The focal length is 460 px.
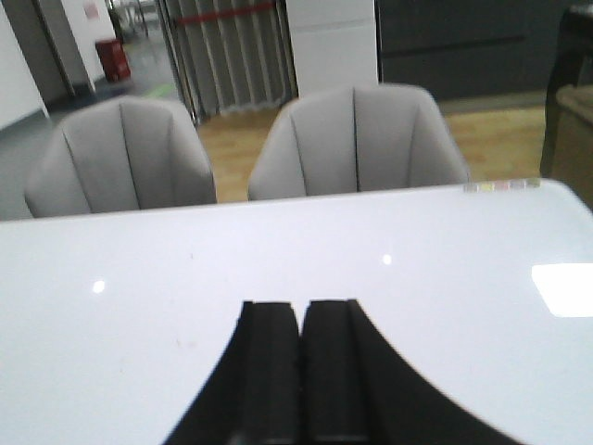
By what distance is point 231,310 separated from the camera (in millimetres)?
670

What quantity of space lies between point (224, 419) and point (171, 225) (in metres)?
0.867

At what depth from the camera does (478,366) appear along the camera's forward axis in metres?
0.529

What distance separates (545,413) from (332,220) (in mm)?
464

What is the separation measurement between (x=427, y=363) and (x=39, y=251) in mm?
750

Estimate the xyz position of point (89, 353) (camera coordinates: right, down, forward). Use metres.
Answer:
(-0.282, 0.196, 0.636)

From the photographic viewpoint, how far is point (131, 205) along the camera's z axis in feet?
4.230

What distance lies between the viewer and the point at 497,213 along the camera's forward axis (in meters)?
0.795

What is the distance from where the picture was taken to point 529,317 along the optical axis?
58.2 centimetres

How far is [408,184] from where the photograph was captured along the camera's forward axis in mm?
1022

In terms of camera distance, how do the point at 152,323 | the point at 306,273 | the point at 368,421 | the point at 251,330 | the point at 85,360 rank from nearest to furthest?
1. the point at 368,421
2. the point at 251,330
3. the point at 85,360
4. the point at 152,323
5. the point at 306,273

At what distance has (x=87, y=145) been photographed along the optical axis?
1.231 m

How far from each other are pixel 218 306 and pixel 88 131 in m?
0.784

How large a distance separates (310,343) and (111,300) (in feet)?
2.307

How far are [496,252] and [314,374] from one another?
2.237 feet

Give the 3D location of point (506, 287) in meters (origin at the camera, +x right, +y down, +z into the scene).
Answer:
(0.293, 0.104, 0.632)

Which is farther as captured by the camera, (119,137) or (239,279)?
(119,137)

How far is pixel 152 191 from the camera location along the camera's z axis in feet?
4.147

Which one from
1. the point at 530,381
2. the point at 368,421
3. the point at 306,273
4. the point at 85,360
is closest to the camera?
the point at 368,421

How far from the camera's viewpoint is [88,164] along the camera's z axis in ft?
4.065

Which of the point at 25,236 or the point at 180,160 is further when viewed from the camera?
the point at 180,160

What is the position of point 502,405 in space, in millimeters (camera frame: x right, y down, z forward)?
(219, 203, 483)

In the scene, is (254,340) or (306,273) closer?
(254,340)
